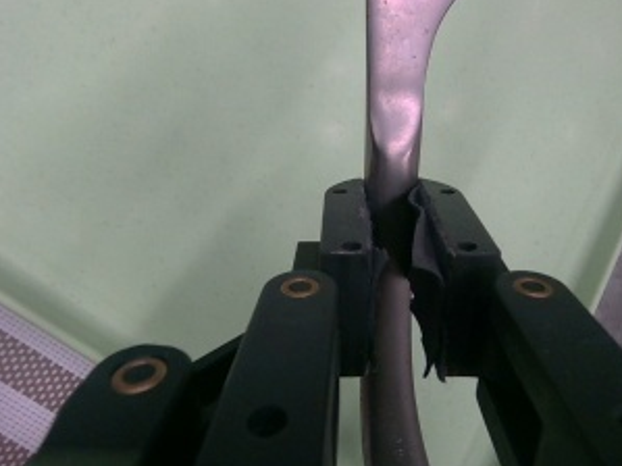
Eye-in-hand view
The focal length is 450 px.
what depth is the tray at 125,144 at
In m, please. Around 0.156 meters
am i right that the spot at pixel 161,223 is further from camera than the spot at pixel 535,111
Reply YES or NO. NO
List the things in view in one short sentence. There is a black gripper, a shiny metallic object, a pale green tray and a patterned woven-looking material.
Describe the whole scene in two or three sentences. A black two-fingered gripper is closed around a long, shiny metallic object with a pinkish-grey tint. Behind it is a pale green, tray-like surface with raised edges. A patterned, woven-looking material in white and purplish brown shows at the lower left.
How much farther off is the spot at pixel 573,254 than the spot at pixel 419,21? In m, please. Around 0.087 meters
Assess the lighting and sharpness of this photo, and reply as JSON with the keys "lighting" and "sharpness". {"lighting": "soft and fairly dim, with faint shadows on the pale surface", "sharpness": "slightly soft, but the main shapes are clear"}
